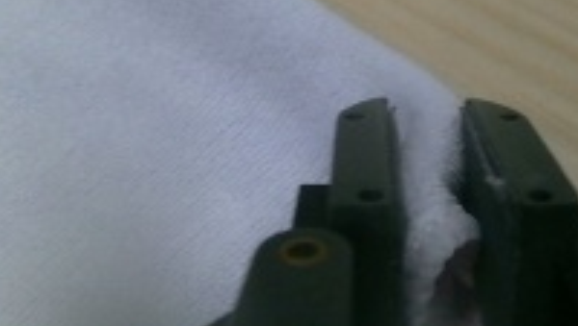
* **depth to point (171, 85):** 112mm
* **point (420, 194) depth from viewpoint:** 88mm
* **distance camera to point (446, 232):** 82mm
